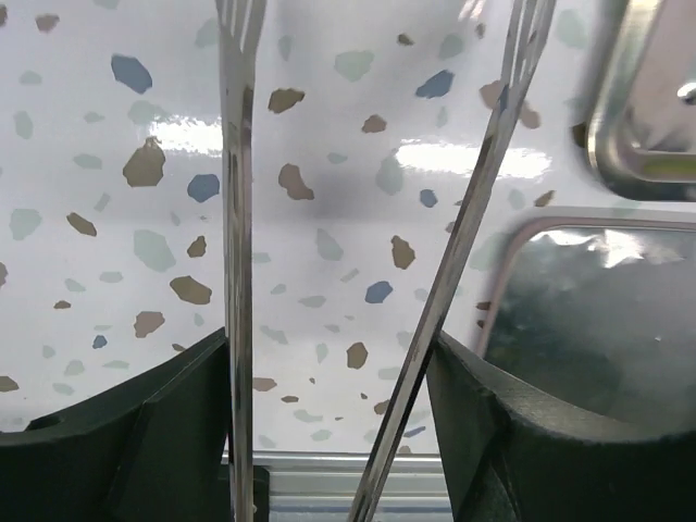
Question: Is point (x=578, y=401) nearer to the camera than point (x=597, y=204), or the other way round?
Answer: I'd say point (x=597, y=204).

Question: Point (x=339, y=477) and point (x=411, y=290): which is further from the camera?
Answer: Point (x=339, y=477), by depth.

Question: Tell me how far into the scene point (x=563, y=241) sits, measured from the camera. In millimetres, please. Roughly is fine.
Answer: Point (x=563, y=241) sits about 213 mm away.

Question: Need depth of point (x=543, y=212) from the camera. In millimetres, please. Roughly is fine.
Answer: It's 205 mm away.

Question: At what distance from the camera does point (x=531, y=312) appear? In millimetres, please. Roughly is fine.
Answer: Approximately 235 mm.

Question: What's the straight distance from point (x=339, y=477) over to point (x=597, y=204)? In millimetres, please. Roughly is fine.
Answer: I get 245 mm.

